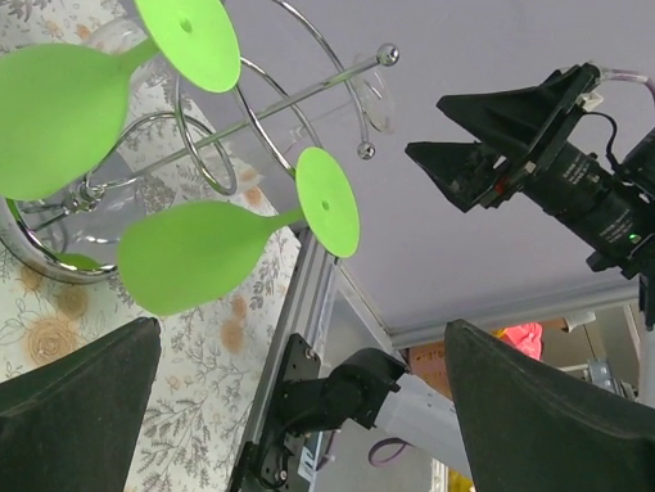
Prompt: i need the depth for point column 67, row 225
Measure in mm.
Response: Around 414 millimetres.

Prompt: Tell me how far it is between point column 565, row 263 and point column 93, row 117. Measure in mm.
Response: Around 745 millimetres.

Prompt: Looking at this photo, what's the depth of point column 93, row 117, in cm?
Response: Around 28.0 centimetres.

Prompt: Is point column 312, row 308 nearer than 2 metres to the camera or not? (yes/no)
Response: Yes.

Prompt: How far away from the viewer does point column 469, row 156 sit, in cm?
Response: Around 47.7 centimetres.

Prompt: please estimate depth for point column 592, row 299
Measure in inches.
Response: Around 32.2 inches.

